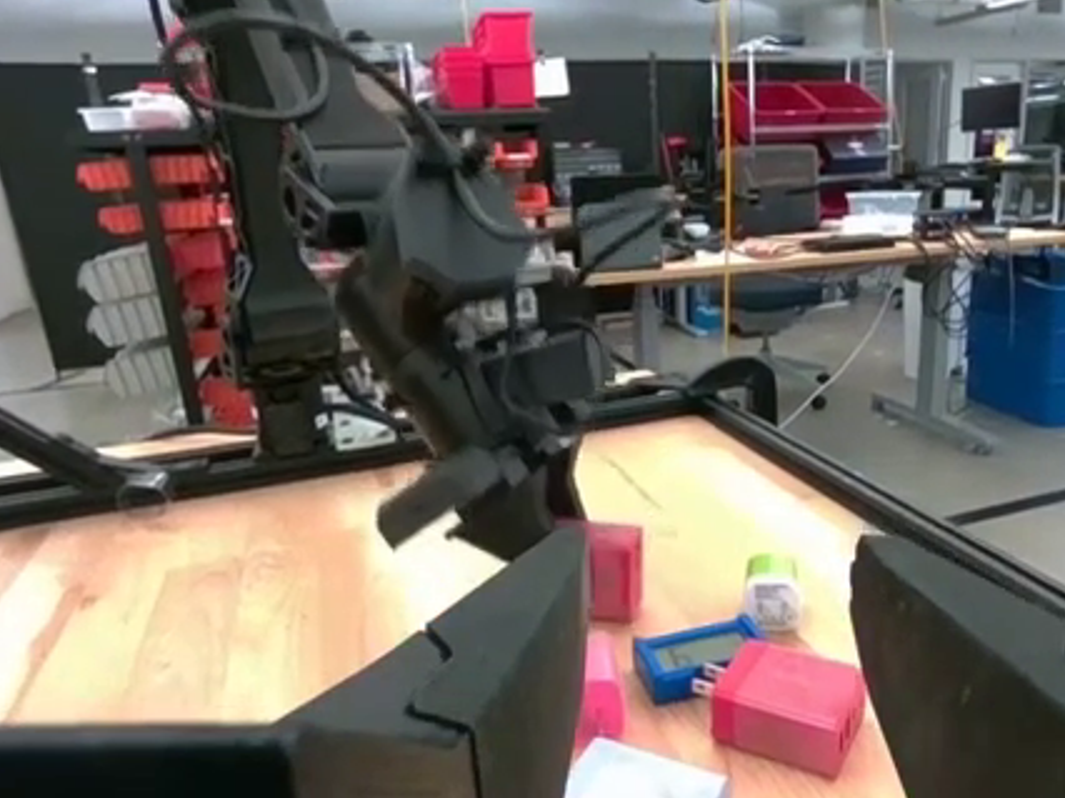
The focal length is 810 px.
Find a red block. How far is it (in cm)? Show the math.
Location: (788, 694)
Opposite edges: (770, 756), (803, 654)
Size in pixels = √((803 - 770)² + (756 - 654)²) = 107 px
Physical size ≈ 4.6 cm
Distance = focal length · physical size / size in pixels = 810 · 4.6 / 107 = 34.8 cm
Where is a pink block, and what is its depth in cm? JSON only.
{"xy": [603, 691], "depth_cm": 34.3}
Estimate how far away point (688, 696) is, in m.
0.378
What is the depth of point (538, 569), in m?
0.090
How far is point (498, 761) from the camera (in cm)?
6.4
